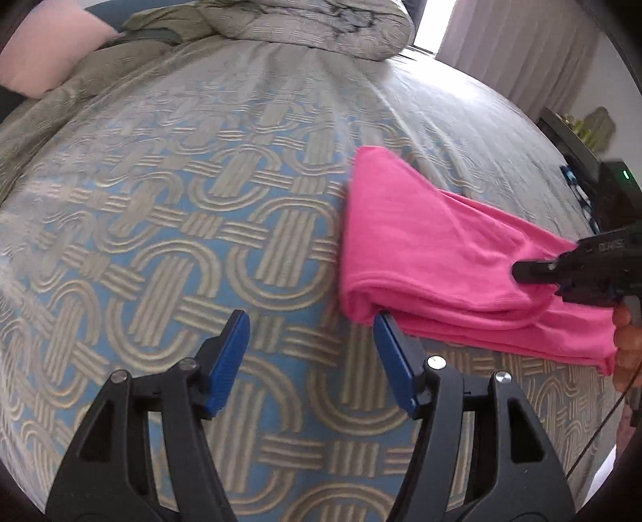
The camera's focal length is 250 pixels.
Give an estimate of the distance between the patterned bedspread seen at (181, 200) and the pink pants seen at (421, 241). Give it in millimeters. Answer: About 181 millimeters, straight-line.
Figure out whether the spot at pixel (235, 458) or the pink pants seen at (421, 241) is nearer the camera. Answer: That's the spot at pixel (235, 458).
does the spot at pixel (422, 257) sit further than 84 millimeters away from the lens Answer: Yes.
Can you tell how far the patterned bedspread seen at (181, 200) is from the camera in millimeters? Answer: Somewhere near 174 millimeters.
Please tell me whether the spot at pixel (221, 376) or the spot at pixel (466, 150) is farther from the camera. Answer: My answer is the spot at pixel (466, 150).
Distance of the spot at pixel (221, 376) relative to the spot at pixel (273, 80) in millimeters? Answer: I get 425 millimeters.
